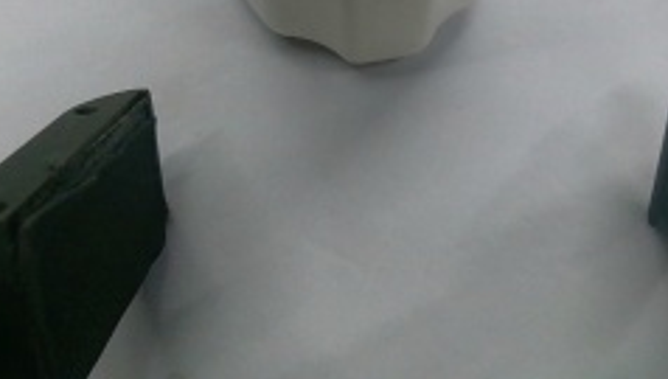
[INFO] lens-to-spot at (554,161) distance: 105 mm
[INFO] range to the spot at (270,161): 107 mm
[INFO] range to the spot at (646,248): 100 mm
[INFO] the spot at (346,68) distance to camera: 112 mm
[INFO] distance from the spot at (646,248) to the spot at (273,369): 64 mm
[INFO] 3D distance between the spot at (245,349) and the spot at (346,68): 52 mm
